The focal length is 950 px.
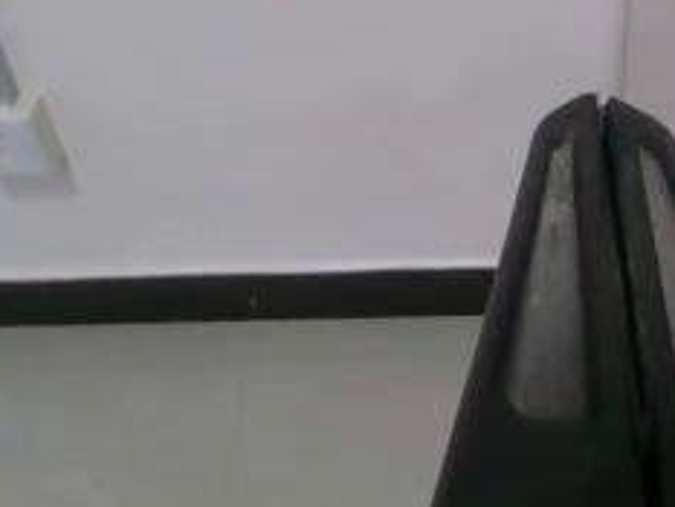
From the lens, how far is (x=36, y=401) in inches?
44.66

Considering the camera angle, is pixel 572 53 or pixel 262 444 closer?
pixel 572 53

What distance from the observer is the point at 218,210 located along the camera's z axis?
1.068 m

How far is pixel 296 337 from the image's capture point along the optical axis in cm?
113.9

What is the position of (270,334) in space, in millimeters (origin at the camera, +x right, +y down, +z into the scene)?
(-73, 92, 1147)

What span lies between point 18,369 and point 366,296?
0.398 meters

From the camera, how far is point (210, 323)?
3.830 ft

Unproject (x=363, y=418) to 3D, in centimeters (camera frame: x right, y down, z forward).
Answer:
(3.2, 17.9, 106.1)

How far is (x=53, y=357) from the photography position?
116.6cm

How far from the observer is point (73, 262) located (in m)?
1.143

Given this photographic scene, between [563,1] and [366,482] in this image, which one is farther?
[366,482]

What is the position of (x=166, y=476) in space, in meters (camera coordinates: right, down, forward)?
(-0.172, 0.230, 1.056)

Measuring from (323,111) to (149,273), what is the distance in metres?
0.314

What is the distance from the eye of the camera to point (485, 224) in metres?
1.044

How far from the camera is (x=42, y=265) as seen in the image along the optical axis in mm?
1147

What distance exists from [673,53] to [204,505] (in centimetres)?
69.7

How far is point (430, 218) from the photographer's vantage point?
1051 millimetres

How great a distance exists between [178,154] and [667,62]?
0.588 m

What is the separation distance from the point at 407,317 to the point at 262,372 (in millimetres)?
176

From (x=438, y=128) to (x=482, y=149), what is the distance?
54 mm

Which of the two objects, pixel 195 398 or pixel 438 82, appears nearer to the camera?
pixel 438 82
